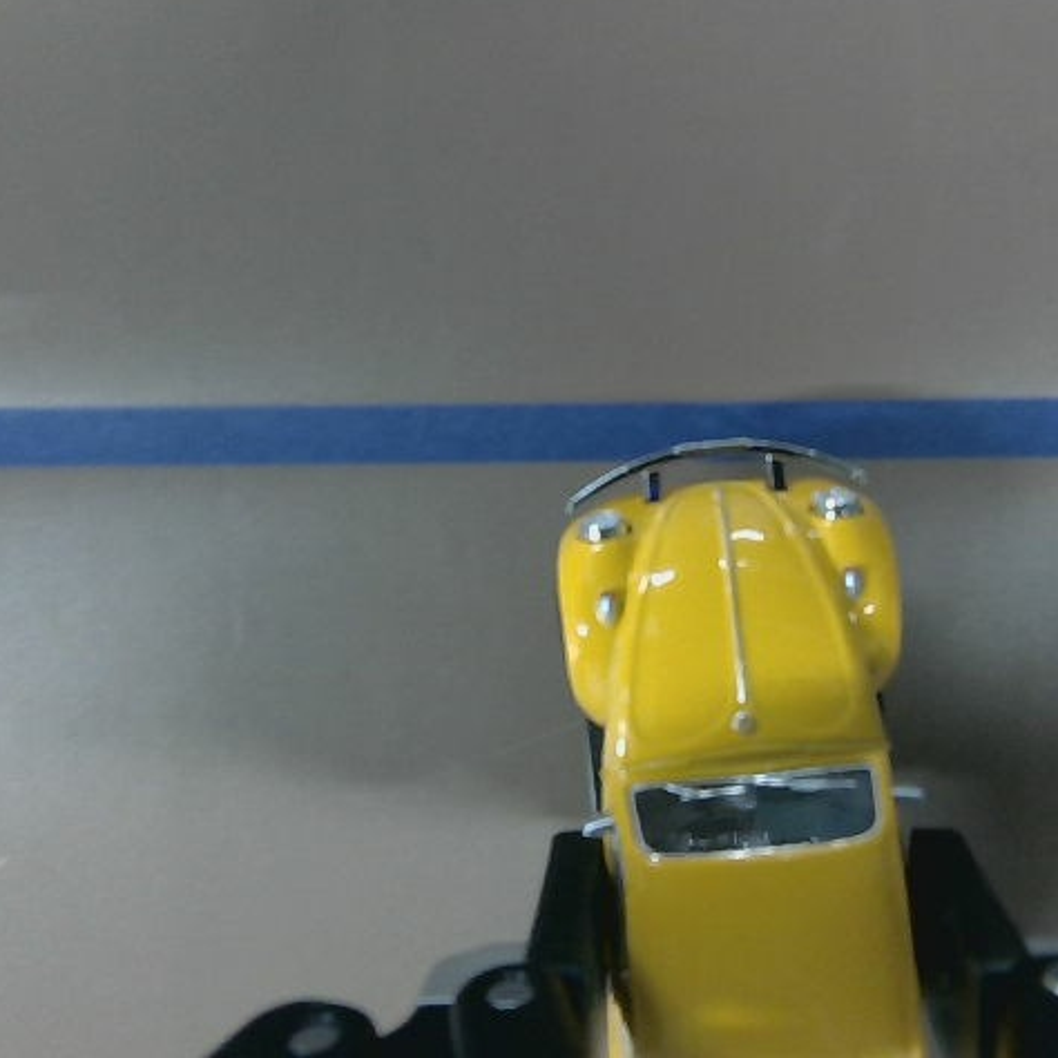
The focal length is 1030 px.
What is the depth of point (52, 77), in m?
0.173
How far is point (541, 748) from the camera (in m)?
0.186
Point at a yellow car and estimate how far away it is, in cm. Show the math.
Pixel: (728, 606)
Edge pixels: (598, 759), (886, 745)
Span in pixels = sqrt((886 - 598)^2 + (759 - 745)^2) = 288 px
Real span: about 3.8 cm
Distance = focal length * real span / span in pixels = 1030 * 3.8 / 288 = 13.6 cm
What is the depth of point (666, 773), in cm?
13.5
